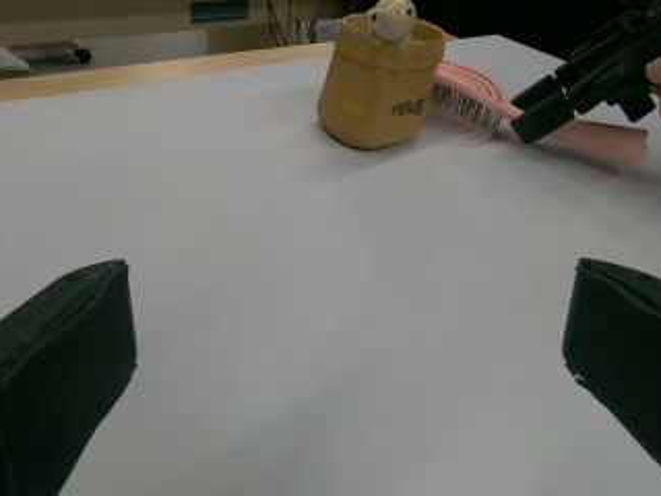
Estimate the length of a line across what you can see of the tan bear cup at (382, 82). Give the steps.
Real span ≈ 7.6 cm
Edges: (328, 69), (430, 94)
Span in pixels = √((430 − 328)² + (94 − 69)²) = 105 px
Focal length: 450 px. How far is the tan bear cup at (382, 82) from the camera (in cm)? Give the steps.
Depth = focal length × real span / span in pixels = 450 × 7.6 / 105 = 32.6 cm
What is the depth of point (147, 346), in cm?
18.3
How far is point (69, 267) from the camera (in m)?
0.211
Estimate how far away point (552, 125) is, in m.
0.341
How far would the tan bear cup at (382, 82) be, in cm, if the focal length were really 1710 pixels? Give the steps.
Depth = focal length × real span / span in pixels = 1710 × 7.6 / 105 = 123.8 cm
